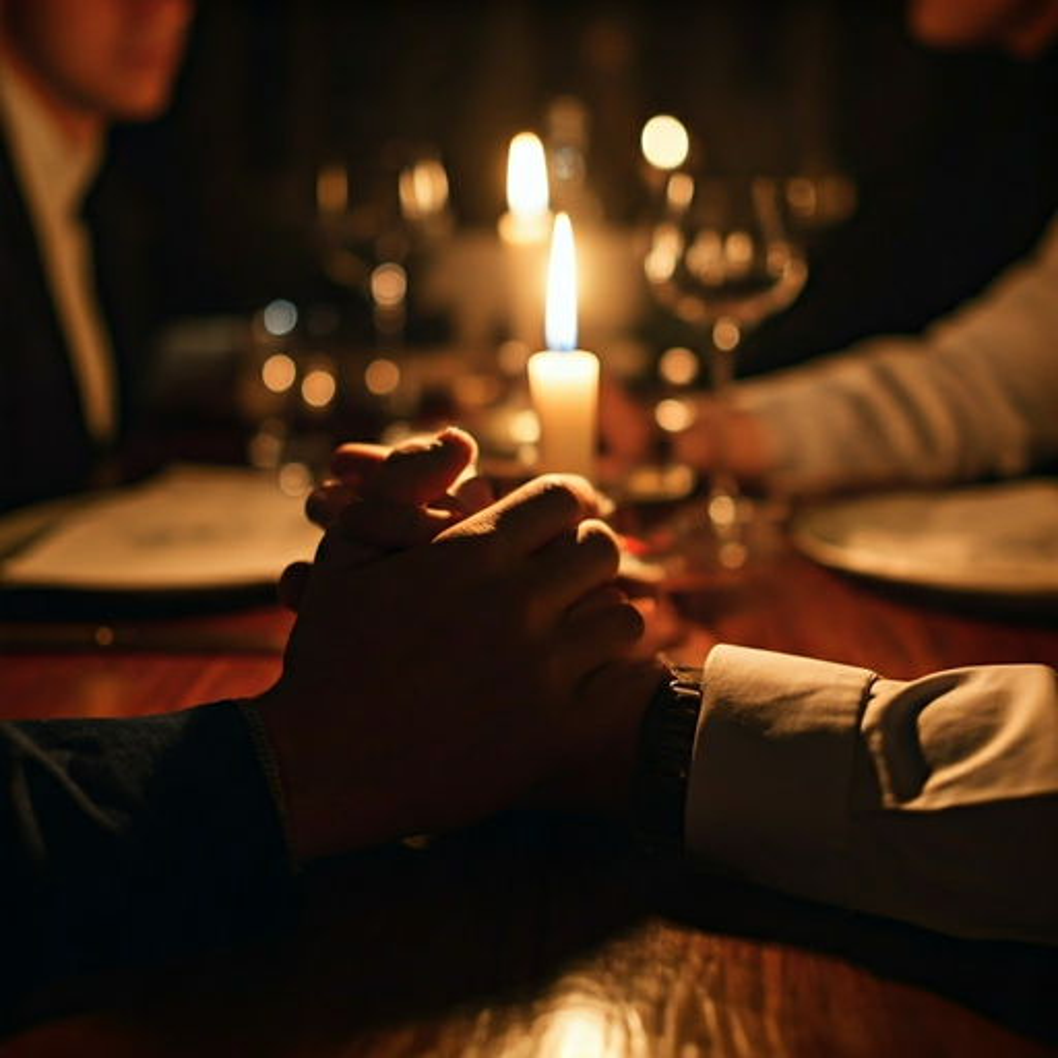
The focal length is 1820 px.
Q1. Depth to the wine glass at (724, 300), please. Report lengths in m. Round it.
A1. 0.98 meters

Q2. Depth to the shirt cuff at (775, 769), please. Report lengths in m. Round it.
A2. 0.58 meters

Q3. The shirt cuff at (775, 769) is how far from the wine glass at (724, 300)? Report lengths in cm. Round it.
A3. 45 centimeters

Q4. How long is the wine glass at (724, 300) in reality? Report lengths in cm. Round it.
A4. 20 centimeters

